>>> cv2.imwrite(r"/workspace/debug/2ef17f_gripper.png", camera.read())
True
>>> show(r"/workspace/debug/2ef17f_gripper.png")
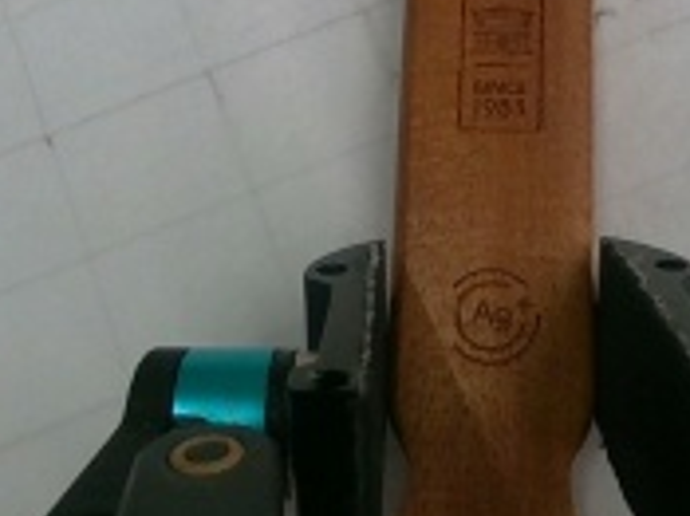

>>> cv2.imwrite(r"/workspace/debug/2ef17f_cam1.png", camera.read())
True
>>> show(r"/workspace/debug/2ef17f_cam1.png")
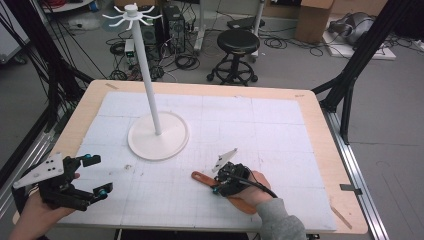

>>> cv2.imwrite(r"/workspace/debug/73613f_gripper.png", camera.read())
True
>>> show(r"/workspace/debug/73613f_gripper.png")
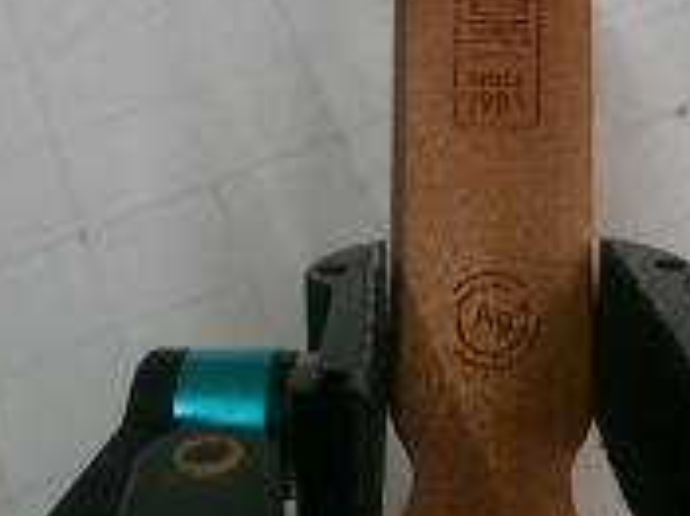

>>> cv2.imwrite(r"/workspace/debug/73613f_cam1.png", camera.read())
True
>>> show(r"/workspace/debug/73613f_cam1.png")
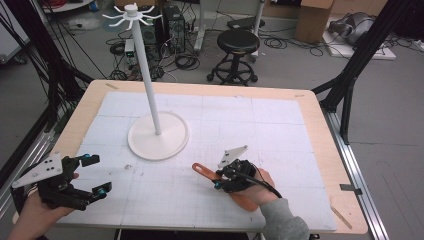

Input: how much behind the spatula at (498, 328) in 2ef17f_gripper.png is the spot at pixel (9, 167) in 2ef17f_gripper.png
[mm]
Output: 33
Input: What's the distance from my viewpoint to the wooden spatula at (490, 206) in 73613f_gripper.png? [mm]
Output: 88
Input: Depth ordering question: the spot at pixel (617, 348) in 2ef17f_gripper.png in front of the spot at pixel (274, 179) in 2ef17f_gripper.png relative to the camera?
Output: Yes.
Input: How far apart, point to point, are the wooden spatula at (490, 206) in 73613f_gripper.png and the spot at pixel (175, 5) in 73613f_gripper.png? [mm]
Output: 102
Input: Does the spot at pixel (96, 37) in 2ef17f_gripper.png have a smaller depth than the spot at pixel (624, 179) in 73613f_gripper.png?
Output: Yes.
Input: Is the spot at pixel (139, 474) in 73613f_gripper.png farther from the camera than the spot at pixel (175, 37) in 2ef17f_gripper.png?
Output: No.
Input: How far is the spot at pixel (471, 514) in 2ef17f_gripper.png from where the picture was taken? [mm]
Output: 85
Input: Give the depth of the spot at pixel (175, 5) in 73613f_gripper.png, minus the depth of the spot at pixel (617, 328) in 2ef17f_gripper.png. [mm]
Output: 84
